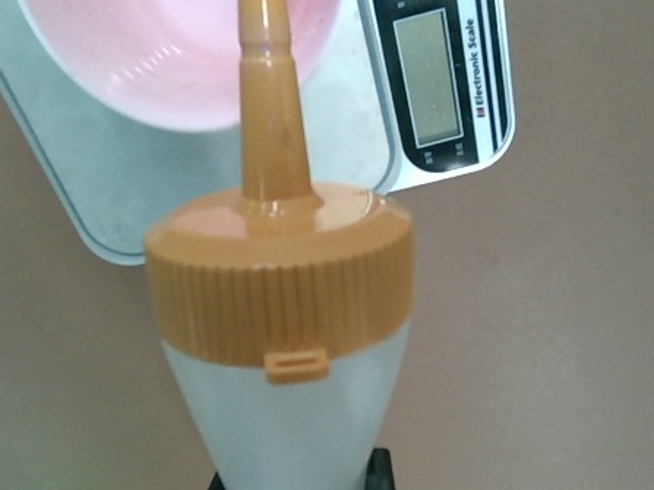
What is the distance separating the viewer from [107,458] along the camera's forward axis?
0.369 metres

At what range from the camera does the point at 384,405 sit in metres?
0.112

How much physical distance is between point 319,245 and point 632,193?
0.844 ft

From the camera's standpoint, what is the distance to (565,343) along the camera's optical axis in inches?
13.12

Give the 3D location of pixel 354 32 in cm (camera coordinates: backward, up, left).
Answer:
(-22.0, 8.1, -1.1)

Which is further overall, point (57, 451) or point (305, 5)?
point (57, 451)

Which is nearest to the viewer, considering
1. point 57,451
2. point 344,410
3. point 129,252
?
point 344,410

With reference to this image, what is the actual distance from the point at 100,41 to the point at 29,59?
0.270 feet

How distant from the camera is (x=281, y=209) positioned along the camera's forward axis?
101 millimetres

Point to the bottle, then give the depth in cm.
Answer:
(280, 404), 9.4 cm

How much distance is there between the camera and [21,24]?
8.47 inches

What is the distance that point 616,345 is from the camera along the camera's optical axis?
0.335m

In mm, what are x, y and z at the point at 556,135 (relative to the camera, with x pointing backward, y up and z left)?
(-275, 54, -112)

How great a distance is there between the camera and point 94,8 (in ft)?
0.529

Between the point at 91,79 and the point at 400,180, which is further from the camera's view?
the point at 400,180

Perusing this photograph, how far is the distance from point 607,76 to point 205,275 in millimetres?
245

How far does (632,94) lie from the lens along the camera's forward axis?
0.267 m

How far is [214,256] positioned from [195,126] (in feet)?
0.221
